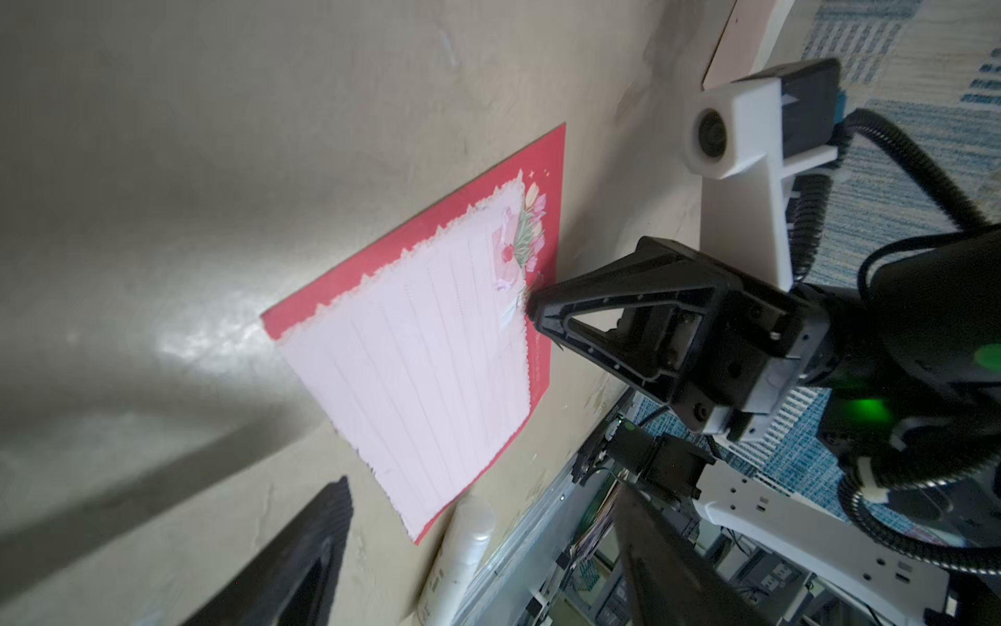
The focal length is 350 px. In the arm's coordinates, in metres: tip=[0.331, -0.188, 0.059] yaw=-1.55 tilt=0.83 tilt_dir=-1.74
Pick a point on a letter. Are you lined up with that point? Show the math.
Letter: at (434, 353)
Spot straight below the gripper: (375, 403)
Gap right in the image ≈ 0.026 m
Gap up in the image ≈ 0.004 m
Image right, in the arm's axes = (cos(yaw), sin(yaw)) = (cos(-1.55), sin(-1.55)) = (0.021, -1.000)
Image up, in the arm's axes = (-sin(yaw), cos(yaw)) = (1.000, 0.021)
Move = gap right * image right + gap up * image up = 0.026 * (0.021, -1.000) + 0.004 * (1.000, 0.021) = (0.005, -0.026) m
New position = tip + move = (0.331, -0.188) + (0.005, -0.026) = (0.336, -0.214) m
Distance to move = sqrt(0.005^2 + (-0.026)^2) = 0.026 m
Lined up (within 0.02 m)? 0.026 >= 0.02, so no
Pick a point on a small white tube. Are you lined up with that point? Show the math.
Small white tube: at (460, 552)
Spot straight below the gripper: (375, 403)
Gap right in the image ≈ 0.025 m
Gap up in the image ≈ -0.138 m
Image right, in the arm's axes = (cos(yaw), sin(yaw)) = (cos(-1.55), sin(-1.55)) = (0.021, -1.000)
Image up, in the arm's axes = (-sin(yaw), cos(yaw)) = (1.000, 0.021)
Move = gap right * image right + gap up * image up = 0.025 * (0.021, -1.000) + (-0.138) * (1.000, 0.021) = (-0.137, -0.028) m
New position = tip + move = (0.331, -0.188) + (-0.137, -0.028) = (0.194, -0.216) m
Distance to move = sqrt((-0.137)^2 + (-0.028)^2) = 0.140 m
Lined up (within 0.02 m)? 0.140 >= 0.02, so no
